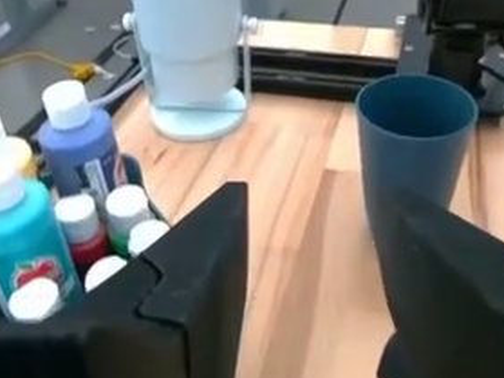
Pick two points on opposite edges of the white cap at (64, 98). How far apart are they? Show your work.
Real span ~ 3.1 cm
Edge pixels: (59, 82), (74, 126)
Span in the image = sqrt((74 - 59)**2 + (126 - 82)**2) = 46 px
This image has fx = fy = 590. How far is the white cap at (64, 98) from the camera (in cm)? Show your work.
Distance = focal length * real span / span in the image = 590 * 3.1 / 46 = 39.8 cm
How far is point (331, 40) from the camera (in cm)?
76.0
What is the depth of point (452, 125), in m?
0.439
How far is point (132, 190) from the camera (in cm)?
39.9
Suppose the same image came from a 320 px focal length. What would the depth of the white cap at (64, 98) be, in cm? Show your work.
Distance = focal length * real span / span in the image = 320 * 3.1 / 46 = 21.6 cm
